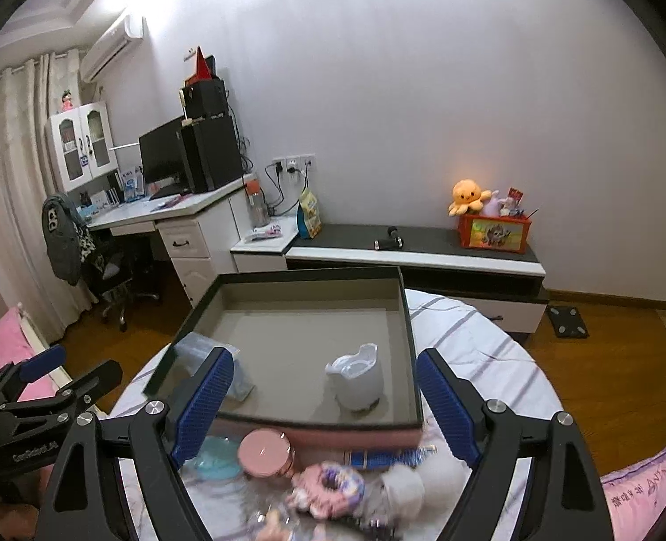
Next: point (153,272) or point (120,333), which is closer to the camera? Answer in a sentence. Point (153,272) and point (120,333) differ in depth, and the closer of them is point (120,333).
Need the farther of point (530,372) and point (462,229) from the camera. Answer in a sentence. When point (530,372) and point (462,229) are compared by camera distance, the farther is point (462,229).
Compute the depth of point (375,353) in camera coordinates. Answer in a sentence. The distance between the lens and point (375,353) is 24.8 centimetres.
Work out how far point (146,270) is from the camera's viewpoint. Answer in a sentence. In camera coordinates, point (146,270) has a depth of 159.2 centimetres.
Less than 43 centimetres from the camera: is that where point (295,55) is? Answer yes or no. no
